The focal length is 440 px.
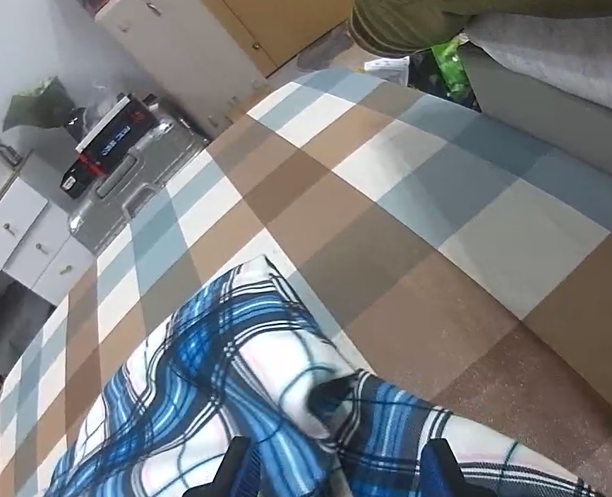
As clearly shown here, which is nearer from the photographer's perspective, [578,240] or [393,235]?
[578,240]

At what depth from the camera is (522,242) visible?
7.95 inches

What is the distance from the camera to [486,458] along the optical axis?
0.413ft

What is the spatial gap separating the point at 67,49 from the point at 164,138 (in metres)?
0.845

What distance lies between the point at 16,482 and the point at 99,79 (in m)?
1.684

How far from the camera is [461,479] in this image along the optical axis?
0.086m

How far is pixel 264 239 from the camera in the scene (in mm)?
319

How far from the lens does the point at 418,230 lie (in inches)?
9.74

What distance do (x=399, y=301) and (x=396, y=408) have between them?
0.078 m

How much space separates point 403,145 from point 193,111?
1297 millimetres

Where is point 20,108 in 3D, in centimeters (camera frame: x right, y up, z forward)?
(-108.2, 59.1, 133.9)

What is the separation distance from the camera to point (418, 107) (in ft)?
1.067

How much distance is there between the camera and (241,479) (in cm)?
9.4

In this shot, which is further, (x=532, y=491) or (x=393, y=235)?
(x=393, y=235)

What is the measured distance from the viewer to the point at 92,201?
1.186m

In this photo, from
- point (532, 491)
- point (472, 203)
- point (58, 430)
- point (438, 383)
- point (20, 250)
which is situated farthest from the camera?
point (20, 250)

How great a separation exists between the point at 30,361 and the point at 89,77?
5.006 feet

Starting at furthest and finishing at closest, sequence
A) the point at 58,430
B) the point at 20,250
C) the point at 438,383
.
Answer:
the point at 20,250, the point at 58,430, the point at 438,383

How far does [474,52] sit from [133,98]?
1.151 m

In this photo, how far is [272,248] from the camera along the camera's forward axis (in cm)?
30.7

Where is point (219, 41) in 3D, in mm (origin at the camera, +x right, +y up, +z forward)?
(-312, 747, 1398)

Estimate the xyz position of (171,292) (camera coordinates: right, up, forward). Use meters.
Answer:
(-0.110, -0.033, 0.343)

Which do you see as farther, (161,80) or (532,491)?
(161,80)
